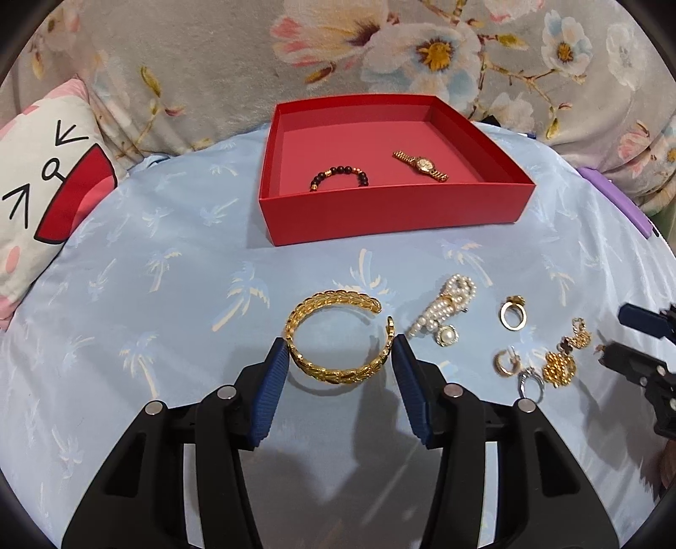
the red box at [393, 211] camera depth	19.0 cm
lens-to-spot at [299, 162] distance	28.2 cm
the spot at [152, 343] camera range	14.1 cm
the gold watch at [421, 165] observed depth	25.8 cm
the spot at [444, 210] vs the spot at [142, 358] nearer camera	The spot at [142, 358]
